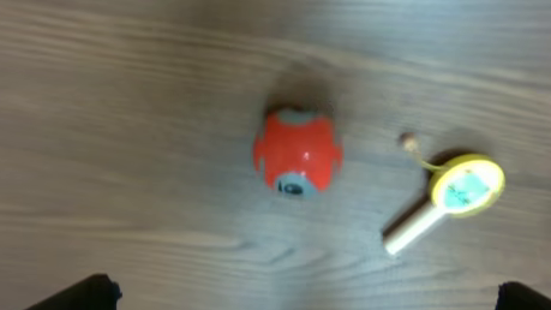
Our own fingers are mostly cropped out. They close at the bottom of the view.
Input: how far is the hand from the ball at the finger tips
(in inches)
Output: The gap is 5.4 inches.
